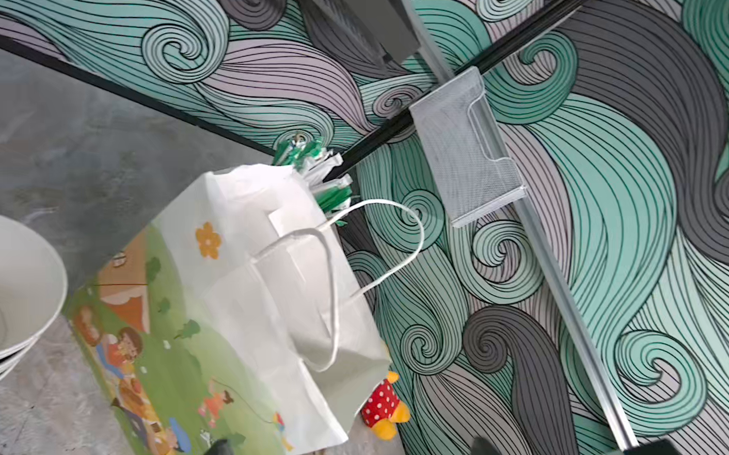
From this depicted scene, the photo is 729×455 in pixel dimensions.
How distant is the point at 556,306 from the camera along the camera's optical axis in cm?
69.3

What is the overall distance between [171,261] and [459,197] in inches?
22.98

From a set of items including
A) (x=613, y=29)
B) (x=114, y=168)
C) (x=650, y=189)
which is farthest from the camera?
(x=613, y=29)

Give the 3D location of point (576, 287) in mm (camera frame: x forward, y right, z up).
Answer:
(681, 409, -111)

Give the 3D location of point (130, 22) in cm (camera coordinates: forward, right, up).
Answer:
(50.3, -33.3, 27.0)

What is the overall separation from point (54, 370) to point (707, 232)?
0.931m

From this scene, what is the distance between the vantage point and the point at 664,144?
64.6cm

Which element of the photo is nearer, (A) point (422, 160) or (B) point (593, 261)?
(B) point (593, 261)

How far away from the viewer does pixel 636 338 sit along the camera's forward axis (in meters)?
0.627

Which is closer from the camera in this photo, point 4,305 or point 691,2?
point 4,305

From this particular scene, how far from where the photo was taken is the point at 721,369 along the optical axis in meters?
0.569

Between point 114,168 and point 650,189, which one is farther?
point 650,189

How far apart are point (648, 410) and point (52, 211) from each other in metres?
0.939

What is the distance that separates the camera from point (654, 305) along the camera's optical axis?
2.039 ft

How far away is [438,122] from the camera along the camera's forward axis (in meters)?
0.772

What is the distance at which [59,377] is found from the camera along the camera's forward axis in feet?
1.070

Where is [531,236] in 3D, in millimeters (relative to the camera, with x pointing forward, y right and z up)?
(711, 334, -19)

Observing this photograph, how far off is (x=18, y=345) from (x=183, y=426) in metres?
0.160

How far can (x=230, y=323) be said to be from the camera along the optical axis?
0.829ft

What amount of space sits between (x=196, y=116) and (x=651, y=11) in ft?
2.819

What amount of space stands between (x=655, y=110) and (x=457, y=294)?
1.572 feet

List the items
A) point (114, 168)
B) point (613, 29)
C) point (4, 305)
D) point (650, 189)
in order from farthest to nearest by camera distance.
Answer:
point (613, 29) > point (650, 189) > point (114, 168) > point (4, 305)

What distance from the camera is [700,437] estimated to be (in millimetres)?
570
